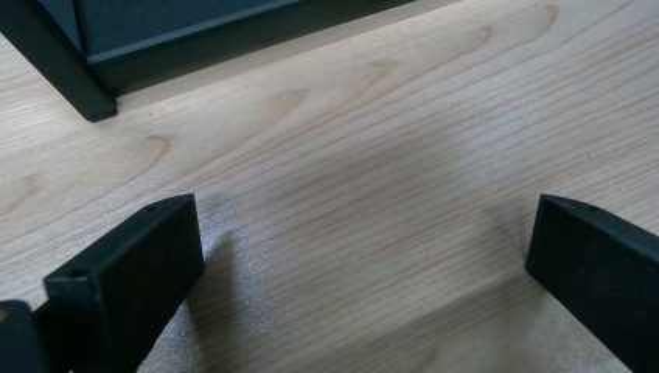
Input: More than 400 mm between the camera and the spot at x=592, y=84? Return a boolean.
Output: False
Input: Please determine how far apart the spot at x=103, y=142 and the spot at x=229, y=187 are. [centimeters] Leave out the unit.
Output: 6.4
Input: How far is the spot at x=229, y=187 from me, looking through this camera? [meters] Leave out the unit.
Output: 0.147
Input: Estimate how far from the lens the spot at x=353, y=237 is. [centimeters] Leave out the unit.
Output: 13.9
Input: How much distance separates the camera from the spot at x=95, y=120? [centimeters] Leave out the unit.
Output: 15.5
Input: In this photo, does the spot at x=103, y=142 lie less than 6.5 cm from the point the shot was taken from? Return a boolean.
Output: False
